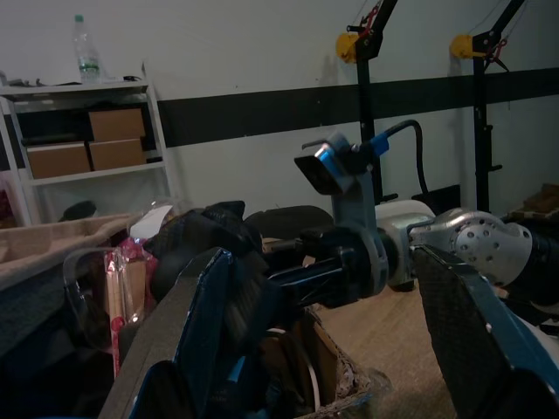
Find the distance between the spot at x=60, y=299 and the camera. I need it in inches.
Around 9.7 in.
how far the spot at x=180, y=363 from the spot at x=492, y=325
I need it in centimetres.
Looks like 6.0 cm.
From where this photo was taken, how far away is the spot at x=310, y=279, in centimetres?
Depth: 22.1 cm.
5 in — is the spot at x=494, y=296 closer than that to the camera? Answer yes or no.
yes
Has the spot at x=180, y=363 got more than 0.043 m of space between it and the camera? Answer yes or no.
yes
